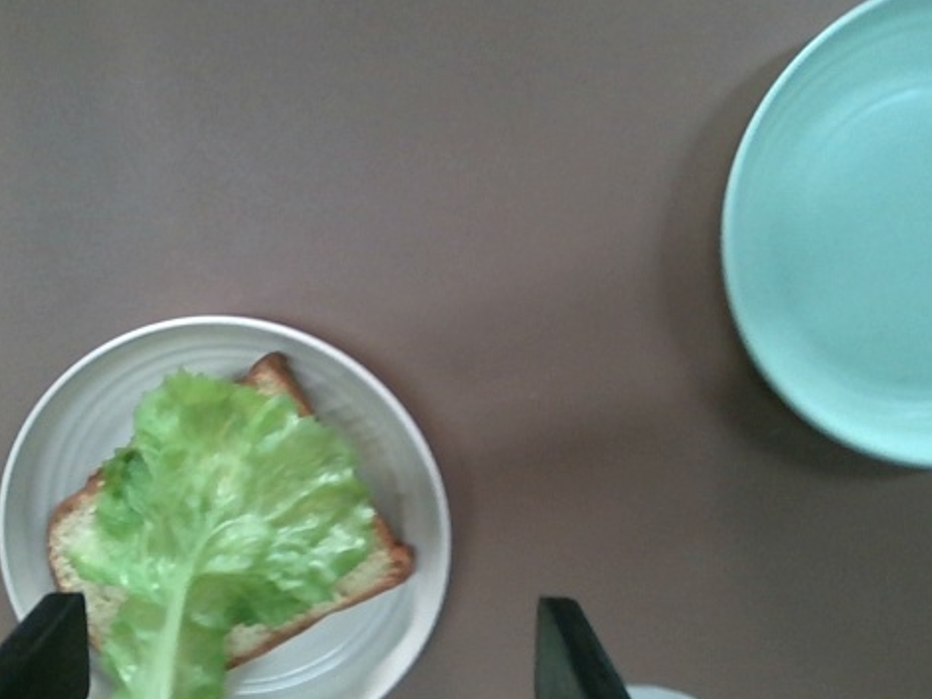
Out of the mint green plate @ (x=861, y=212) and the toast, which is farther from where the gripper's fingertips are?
The mint green plate
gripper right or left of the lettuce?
Right
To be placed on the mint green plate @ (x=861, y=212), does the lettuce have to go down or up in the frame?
Up
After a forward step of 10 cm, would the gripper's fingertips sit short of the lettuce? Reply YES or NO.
YES
